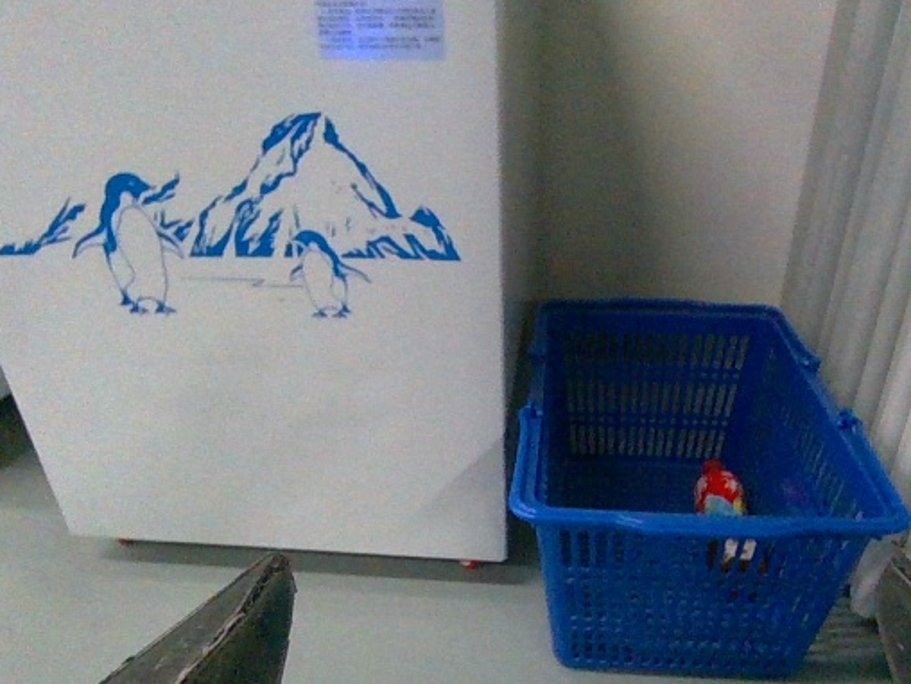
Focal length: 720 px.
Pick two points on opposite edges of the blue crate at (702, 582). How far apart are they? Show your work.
Real span ≈ 32.8 cm
Opposite edges: (514, 479), (901, 500)
Span in the image = √((901 − 514)² + (500 − 479)²) = 388 px
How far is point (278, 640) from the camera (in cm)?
9.4
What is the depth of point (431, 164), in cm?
59.1
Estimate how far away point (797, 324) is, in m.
0.985
